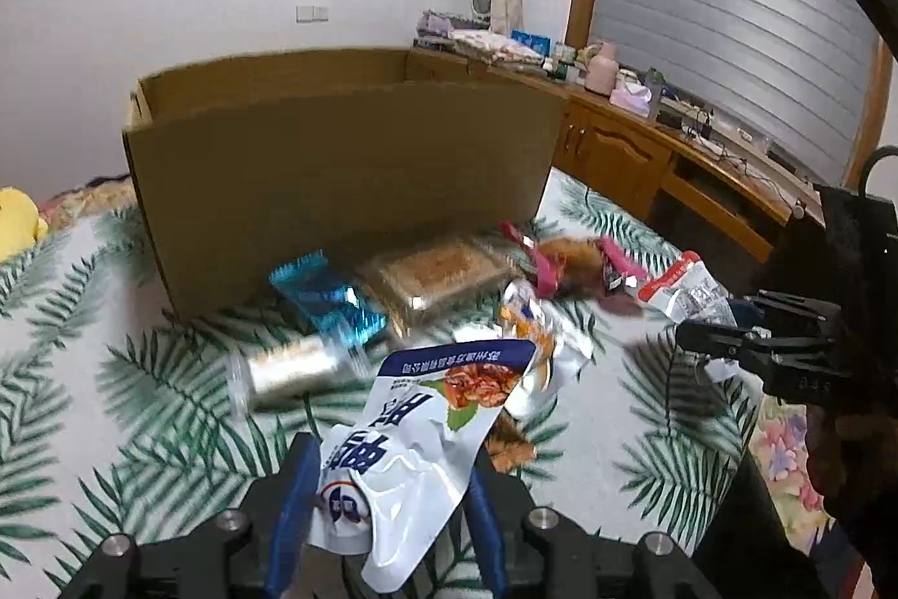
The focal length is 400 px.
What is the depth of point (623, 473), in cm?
17.1
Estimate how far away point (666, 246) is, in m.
0.350
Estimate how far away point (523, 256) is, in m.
0.294
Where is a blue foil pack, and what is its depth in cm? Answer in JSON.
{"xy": [326, 299], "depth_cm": 21.3}
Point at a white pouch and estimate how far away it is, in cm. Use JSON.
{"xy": [395, 472], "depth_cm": 10.3}
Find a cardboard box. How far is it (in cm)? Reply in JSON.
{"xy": [261, 162], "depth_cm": 17.3}
